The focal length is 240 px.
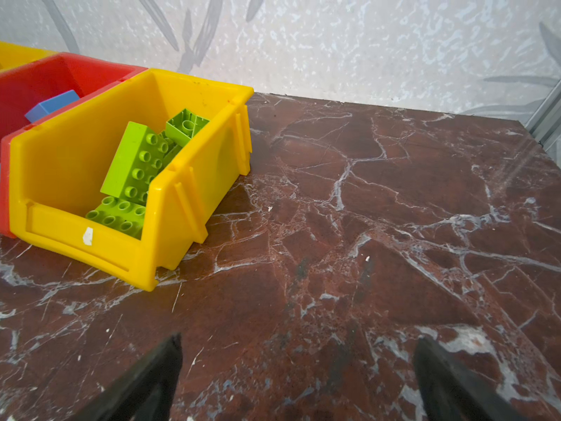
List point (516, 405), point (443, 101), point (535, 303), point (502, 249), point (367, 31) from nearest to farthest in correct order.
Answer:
point (516, 405) < point (535, 303) < point (502, 249) < point (367, 31) < point (443, 101)

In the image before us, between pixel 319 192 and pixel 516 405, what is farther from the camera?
pixel 319 192

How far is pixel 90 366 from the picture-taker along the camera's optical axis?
15.7cm

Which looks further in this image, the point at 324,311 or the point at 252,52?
the point at 252,52

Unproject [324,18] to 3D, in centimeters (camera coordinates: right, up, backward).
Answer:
(6.5, 26.0, -34.2)

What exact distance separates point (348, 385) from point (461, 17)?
430 mm

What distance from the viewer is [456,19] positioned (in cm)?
30.9

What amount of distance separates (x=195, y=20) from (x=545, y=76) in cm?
52.9

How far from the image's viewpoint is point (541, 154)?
0.29m

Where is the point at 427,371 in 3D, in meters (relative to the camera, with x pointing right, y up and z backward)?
(0.053, -0.054, -0.081)

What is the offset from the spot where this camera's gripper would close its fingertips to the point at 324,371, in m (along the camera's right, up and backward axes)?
(0.024, -0.046, -0.057)

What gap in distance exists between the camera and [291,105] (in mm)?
376

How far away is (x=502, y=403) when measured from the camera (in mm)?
58

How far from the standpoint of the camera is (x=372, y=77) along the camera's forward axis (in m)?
0.38

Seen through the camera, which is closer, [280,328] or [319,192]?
[280,328]

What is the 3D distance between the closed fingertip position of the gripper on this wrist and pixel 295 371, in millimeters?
73

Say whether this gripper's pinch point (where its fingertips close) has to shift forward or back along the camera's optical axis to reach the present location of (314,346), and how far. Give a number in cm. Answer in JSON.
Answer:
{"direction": "forward", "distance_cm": 6.6}

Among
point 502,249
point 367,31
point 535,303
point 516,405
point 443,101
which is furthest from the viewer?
point 443,101

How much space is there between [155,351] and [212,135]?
0.460 feet

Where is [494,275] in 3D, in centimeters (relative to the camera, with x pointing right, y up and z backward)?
(18.0, -5.1, -18.9)

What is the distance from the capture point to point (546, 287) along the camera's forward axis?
0.593 ft

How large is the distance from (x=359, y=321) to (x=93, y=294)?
0.656 feet

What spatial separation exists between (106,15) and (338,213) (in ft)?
1.60

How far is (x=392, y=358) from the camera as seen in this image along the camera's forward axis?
0.15m

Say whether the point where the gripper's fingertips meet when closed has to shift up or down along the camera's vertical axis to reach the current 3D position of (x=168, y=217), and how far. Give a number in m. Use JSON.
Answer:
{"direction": "up", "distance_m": 0.047}

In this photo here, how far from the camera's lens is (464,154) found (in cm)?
29.4

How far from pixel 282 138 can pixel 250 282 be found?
0.20 meters
